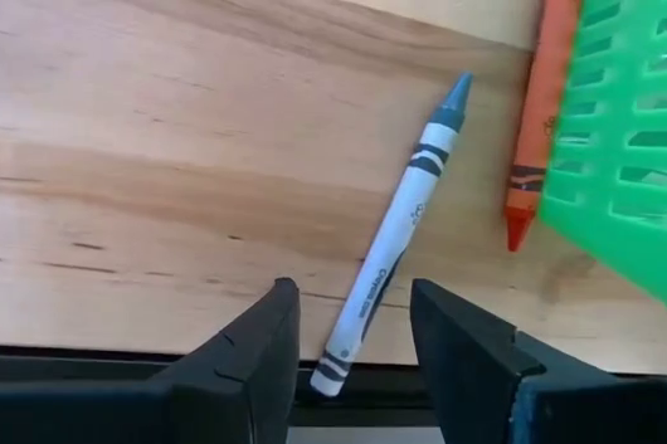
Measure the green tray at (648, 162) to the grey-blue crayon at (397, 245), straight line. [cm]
5.6 cm
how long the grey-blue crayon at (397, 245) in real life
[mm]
95 mm
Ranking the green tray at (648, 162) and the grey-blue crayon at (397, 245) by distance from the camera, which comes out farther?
the grey-blue crayon
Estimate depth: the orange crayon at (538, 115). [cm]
10.6 cm
